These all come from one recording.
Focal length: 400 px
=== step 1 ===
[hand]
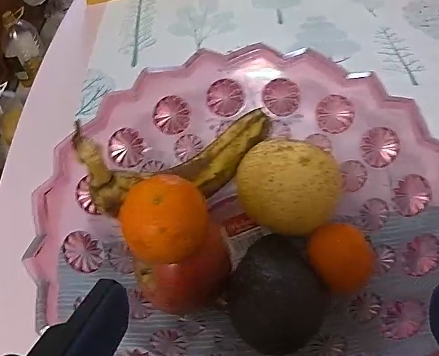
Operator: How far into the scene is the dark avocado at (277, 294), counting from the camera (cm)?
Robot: 20.4 centimetres, roughly.
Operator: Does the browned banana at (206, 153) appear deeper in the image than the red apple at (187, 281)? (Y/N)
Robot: Y
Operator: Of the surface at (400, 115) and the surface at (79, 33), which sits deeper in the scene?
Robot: The surface at (79, 33) is more distant.
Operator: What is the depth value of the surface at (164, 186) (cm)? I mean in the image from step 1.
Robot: Maybe 19.3 centimetres.
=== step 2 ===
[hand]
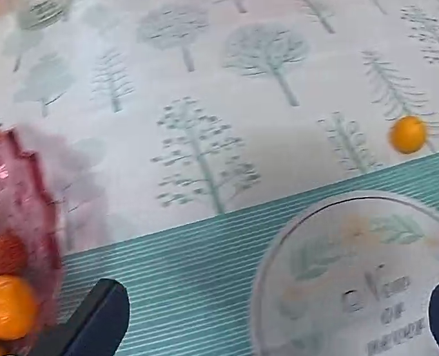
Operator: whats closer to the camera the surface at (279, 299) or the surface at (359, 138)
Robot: Closer: the surface at (279, 299)
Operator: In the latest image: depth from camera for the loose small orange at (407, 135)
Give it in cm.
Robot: Its depth is about 31.6 centimetres.
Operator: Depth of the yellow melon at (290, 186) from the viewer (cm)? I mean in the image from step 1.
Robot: That's 22.5 centimetres.
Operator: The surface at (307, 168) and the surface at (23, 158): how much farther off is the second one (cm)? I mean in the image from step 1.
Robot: Estimated 13.0 centimetres.
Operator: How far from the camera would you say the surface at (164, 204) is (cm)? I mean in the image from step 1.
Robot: It's roughly 18.7 centimetres from the lens.
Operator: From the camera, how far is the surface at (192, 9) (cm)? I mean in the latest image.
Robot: Around 45.1 centimetres.
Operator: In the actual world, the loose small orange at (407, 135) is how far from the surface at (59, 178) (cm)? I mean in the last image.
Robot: Somewhere around 31.2 centimetres.
